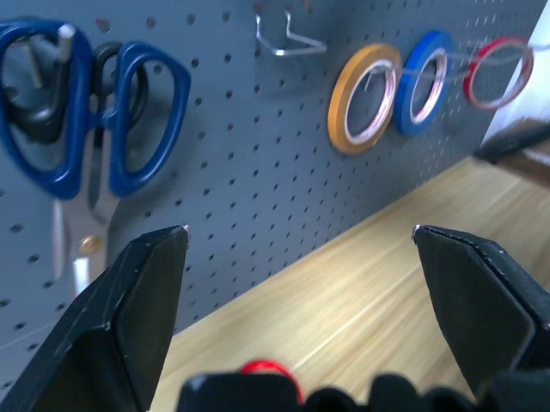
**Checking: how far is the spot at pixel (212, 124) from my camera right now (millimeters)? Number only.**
238

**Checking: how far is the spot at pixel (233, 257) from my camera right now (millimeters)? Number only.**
336

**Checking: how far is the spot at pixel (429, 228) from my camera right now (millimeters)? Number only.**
102

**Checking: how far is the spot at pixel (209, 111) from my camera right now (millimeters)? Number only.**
230

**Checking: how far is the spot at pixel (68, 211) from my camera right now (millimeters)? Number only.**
170

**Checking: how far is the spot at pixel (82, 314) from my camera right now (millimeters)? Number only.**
63

